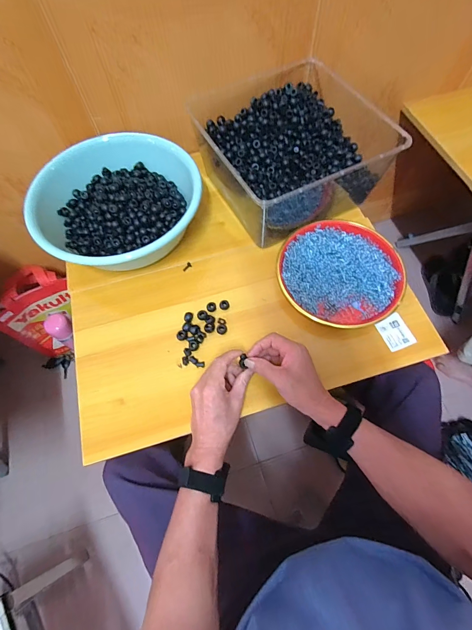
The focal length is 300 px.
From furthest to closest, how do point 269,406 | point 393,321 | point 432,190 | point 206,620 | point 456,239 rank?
1. point 456,239
2. point 432,190
3. point 393,321
4. point 269,406
5. point 206,620

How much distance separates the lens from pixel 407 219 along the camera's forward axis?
1.01 metres

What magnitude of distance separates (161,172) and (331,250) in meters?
0.37

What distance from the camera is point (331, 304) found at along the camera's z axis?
520 millimetres

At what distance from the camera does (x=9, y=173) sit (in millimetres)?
592

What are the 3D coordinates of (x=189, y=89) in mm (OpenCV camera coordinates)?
(-84, -408, 548)

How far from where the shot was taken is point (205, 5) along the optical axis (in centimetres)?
46.2

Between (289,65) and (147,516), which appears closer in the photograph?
(147,516)

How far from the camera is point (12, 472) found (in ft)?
2.67

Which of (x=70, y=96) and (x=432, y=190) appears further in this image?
(x=432, y=190)

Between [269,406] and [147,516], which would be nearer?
[269,406]

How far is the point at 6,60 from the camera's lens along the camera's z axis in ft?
1.46

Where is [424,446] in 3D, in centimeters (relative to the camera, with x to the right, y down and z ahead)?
(33.7, 23.5, 54.2)

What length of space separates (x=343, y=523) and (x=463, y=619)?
318 mm

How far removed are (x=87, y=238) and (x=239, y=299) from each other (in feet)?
0.97

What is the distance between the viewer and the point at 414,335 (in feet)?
1.66

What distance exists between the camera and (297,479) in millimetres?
822

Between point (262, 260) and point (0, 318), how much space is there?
0.65m

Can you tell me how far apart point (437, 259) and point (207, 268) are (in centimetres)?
93.2

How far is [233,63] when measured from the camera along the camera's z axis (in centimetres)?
54.2

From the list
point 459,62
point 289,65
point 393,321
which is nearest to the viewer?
point 393,321

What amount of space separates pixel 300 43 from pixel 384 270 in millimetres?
435

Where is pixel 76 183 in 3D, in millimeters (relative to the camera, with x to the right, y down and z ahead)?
(-300, -248, 570)
